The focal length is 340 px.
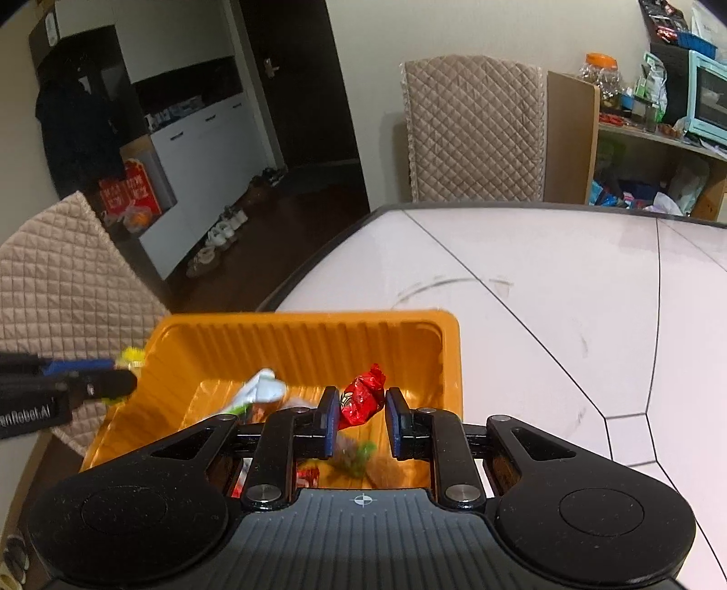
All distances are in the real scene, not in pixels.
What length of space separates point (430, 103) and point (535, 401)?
3.039 ft

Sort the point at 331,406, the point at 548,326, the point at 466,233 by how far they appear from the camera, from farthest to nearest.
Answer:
the point at 466,233 → the point at 548,326 → the point at 331,406

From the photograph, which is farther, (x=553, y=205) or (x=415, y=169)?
(x=415, y=169)

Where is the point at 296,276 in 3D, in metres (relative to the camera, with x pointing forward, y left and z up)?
(0.418, 0.085, 0.046)

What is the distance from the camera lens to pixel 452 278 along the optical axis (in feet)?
1.192

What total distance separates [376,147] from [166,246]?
138.3cm

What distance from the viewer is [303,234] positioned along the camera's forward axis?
2011 mm

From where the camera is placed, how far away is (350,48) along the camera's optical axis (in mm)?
935

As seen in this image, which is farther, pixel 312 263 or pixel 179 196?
pixel 179 196

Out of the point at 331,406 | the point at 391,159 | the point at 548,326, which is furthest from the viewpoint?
the point at 391,159

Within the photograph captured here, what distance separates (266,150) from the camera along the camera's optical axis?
271.7 cm

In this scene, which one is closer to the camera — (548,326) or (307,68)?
(548,326)

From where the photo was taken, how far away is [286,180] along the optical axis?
2.783m

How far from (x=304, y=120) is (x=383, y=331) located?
9.592ft

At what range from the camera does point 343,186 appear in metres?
2.427

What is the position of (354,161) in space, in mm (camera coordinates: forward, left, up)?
(2732, 84, 1320)

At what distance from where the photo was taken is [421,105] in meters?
0.861

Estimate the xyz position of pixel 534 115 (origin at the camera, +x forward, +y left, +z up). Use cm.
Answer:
(79.1, -50.7, 59.0)

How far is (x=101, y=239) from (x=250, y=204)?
6.573ft

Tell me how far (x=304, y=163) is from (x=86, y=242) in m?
2.641

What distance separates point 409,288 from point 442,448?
0.296 m

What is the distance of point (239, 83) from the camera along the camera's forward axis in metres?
2.248

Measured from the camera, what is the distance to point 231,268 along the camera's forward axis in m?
1.901
